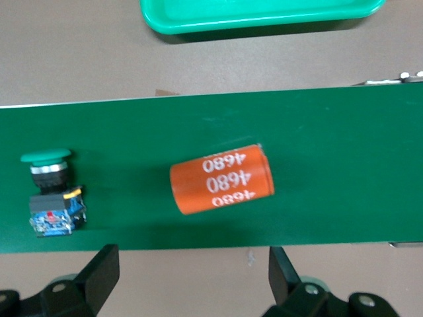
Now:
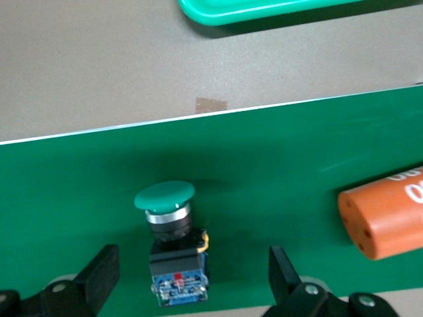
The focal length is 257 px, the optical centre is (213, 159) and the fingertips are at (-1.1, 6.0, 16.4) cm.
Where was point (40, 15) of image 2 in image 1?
[41, 16]
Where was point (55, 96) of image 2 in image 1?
[47, 79]
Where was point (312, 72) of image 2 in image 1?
[247, 76]
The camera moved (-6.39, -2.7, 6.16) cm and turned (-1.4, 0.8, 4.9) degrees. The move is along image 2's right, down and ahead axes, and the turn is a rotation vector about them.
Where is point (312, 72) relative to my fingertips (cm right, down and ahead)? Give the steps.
Match in image 1: (247, 76)
Lens distortion: small
Without the rotation = (247, 76) rotated by (1.4, -0.8, -4.9) degrees = (236, 67)
Parallax in x = 236 - 312 = -76 px
Pixels from centre = 236 - 213 = 23 px
Depth = (focal length * move right - pixels from centre * move ahead) / parallax = (257 * (-6.39) - 23 * 6.16) / (-76) = (-1642.23 - 141.68) / (-76) = -1783.91 / (-76) = 23.5 cm
Right of the camera: about 9.2 cm
Down from the camera: about -8.0 cm
From the fingertips = (right, down, depth) - fingertips = (9.2, -8.0, 23.5) - (-1.1, 6.0, 16.4) = (10.3, -14.0, 7.1) cm
Between the fingers? no
